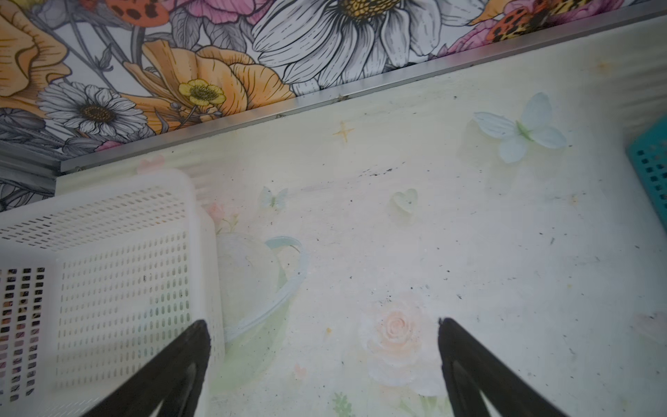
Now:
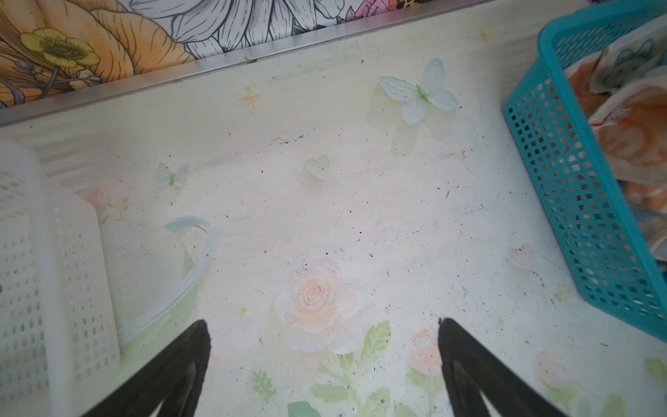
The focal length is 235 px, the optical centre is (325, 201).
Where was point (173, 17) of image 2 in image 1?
[287, 65]
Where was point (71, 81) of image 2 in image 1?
[201, 116]
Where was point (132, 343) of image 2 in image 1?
[233, 342]
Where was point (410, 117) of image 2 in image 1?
[507, 155]
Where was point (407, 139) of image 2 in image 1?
[503, 177]
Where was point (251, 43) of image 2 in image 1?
[345, 81]
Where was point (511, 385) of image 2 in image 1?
on the gripper
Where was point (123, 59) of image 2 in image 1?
[242, 98]
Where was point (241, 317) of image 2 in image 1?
[326, 337]
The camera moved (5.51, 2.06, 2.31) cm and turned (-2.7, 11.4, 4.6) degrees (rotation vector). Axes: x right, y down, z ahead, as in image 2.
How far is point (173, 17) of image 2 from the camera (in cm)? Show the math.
In image 1: (287, 65)
Lens distortion: small, but non-square pixels can throw off triangulation
Depth ≈ 29.9 cm
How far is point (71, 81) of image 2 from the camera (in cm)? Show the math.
In image 1: (201, 116)
Lens distortion: small, but non-square pixels can throw off triangulation
Depth ≈ 33.5 cm
